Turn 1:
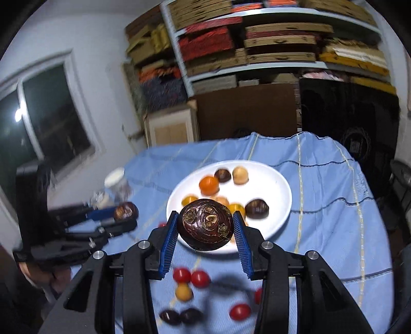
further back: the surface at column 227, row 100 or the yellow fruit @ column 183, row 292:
surface at column 227, row 100
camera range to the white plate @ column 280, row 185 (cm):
31.1
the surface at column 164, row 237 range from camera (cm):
8.4
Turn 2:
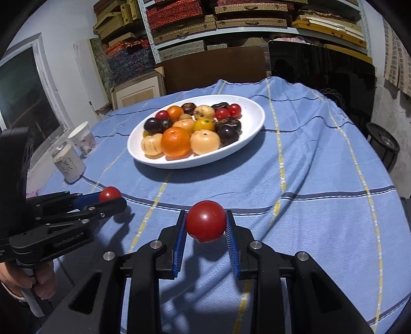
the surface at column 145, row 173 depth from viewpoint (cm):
24.4
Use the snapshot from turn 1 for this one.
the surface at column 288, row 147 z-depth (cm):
44.5
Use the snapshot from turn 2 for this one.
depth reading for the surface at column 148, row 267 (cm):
6.1
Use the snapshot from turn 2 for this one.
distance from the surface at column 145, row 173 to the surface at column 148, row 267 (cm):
20.2
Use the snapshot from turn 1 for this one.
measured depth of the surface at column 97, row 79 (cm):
102.9
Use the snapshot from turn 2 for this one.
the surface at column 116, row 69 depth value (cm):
118.7
